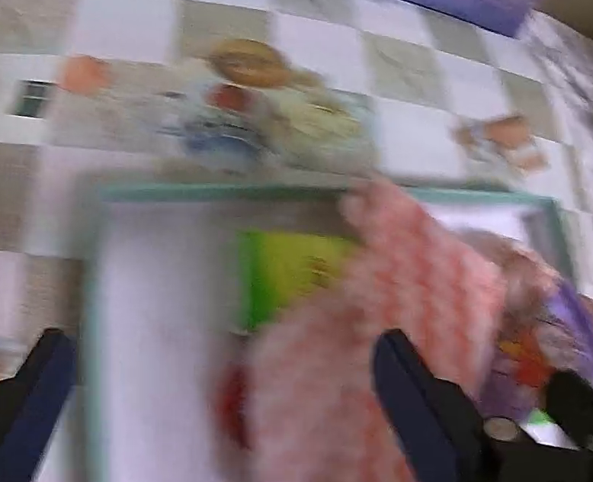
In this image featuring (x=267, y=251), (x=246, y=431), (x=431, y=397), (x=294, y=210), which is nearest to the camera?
(x=431, y=397)

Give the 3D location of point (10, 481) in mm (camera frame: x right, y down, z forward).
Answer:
(-49, 45, 65)

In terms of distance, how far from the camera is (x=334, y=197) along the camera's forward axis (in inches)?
9.38

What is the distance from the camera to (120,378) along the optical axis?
19.7 centimetres

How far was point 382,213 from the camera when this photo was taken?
22.7 centimetres

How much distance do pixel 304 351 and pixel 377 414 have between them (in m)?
0.04

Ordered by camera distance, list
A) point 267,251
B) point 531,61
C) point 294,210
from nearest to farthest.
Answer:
point 267,251
point 294,210
point 531,61

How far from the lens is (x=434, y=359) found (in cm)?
19.2

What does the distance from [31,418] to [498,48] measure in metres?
0.44

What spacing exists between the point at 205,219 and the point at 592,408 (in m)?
0.19

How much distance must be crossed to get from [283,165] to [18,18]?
19.6cm

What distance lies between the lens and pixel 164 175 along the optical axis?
0.778 feet

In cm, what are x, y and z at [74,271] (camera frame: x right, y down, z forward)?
(-10.6, 1.6, 20.6)

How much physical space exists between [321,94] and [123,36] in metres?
0.13

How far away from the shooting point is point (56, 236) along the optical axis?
8.19 inches

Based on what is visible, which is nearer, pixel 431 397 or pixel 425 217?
pixel 431 397

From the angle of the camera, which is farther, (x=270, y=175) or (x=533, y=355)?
(x=270, y=175)

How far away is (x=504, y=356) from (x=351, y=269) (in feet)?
0.32

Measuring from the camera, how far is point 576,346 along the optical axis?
0.21 m

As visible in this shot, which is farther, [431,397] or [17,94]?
[17,94]

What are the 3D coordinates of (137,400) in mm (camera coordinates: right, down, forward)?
(-70, 74, 196)

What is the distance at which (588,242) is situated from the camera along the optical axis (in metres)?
0.34

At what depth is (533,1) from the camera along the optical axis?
1.179 ft
